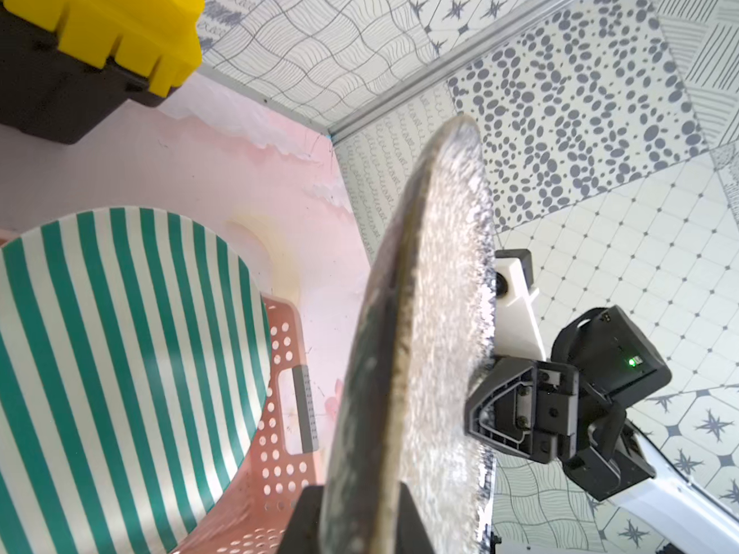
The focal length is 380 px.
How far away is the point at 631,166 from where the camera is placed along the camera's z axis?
0.695m

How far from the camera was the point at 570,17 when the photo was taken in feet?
2.378

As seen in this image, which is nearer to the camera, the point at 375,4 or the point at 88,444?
the point at 88,444

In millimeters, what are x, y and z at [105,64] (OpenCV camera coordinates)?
(-165, -123, 232)

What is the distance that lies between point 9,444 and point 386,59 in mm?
747

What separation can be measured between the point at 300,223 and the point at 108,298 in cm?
39.6

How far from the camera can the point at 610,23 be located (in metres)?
0.699

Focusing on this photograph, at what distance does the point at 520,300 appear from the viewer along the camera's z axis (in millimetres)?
294

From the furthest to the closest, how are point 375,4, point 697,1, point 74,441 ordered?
point 697,1 → point 375,4 → point 74,441

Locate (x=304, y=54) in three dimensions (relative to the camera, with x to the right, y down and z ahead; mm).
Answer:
(-108, -338, 626)

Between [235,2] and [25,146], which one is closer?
[25,146]

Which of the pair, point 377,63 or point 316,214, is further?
point 377,63

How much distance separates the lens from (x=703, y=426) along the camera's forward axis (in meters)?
0.670

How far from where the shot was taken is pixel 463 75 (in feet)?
2.649

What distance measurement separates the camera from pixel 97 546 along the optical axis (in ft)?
0.801

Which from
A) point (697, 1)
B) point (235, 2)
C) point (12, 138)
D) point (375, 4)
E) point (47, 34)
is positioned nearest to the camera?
point (47, 34)

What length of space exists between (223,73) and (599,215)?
0.683 m

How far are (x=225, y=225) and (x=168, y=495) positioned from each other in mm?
289

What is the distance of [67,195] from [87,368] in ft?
0.535

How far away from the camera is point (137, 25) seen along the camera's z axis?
230 mm

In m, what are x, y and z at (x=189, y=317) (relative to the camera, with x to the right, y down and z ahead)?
(-0.145, 0.031, 0.296)

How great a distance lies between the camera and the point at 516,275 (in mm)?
293

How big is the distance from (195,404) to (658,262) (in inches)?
29.80
